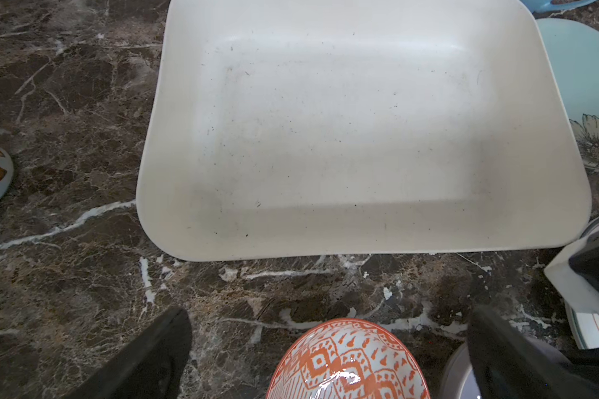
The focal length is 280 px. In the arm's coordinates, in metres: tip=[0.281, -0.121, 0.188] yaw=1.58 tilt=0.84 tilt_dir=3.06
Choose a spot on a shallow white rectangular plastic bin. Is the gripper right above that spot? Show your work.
Shallow white rectangular plastic bin: pixel (363, 109)
Going straight down, the gripper lands at: (307, 298)
Gap right in the image: about 0.062 m
Gap up in the image: about 0.186 m
Image right, in the arm's axes = (cos(yaw), sin(yaw)) = (cos(1.58), sin(1.58)) = (-0.009, 1.000)
Image up, in the arm's axes = (-sin(yaw), cos(yaw)) = (-1.000, -0.009)
Move = gap right * image right + gap up * image up = 0.062 * (-0.009, 1.000) + 0.186 * (-1.000, -0.009) = (-0.187, 0.060) m
New position = tip + move = (0.281, -0.121) + (-0.187, 0.060) = (0.094, -0.061) m
Distance to move = sqrt((-0.187)^2 + 0.060^2) = 0.196 m
Lined up (within 0.02 m)? 0.196 >= 0.02, so no
